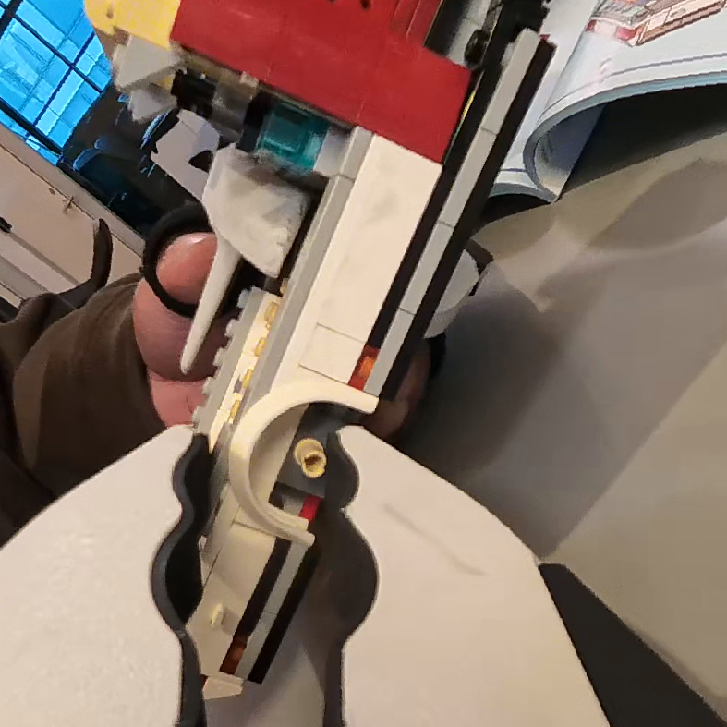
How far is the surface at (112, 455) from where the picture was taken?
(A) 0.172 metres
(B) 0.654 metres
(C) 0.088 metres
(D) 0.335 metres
D
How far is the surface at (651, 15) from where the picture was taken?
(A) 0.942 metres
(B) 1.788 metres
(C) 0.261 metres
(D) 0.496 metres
C
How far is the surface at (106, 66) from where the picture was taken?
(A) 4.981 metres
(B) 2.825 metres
A
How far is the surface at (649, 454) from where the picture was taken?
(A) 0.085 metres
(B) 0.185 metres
B
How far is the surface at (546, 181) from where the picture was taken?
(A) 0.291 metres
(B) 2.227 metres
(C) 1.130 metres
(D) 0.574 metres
A
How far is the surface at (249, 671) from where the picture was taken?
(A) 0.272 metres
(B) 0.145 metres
B
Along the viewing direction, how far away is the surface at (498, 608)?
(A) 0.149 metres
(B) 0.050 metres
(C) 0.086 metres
C
